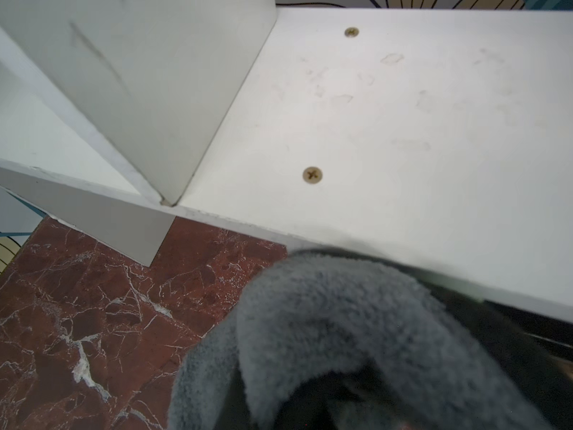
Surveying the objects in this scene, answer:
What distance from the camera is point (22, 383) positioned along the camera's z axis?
0.975ft

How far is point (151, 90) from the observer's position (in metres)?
0.078

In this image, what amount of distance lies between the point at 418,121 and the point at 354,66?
1.81 inches

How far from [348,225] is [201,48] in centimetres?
8.9

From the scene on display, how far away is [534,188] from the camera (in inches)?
3.53

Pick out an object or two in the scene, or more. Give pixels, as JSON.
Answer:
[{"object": "dark grey cloth", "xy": [330, 316]}]

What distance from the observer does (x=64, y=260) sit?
14.64 inches

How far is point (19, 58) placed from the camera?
0.049m

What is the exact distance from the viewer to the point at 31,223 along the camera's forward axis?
1.465 ft

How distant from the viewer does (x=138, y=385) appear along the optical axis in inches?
11.32

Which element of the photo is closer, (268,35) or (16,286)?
(268,35)

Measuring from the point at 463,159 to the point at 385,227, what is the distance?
43mm

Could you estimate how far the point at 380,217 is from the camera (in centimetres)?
8.8

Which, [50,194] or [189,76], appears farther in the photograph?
[50,194]

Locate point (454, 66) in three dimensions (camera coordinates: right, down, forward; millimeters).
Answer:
(82, -67, 120)

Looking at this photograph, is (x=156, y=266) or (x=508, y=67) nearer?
(x=508, y=67)

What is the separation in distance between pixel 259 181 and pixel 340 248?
0.041m

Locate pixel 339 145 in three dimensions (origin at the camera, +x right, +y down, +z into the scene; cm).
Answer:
(2.3, -2.8, 10.5)
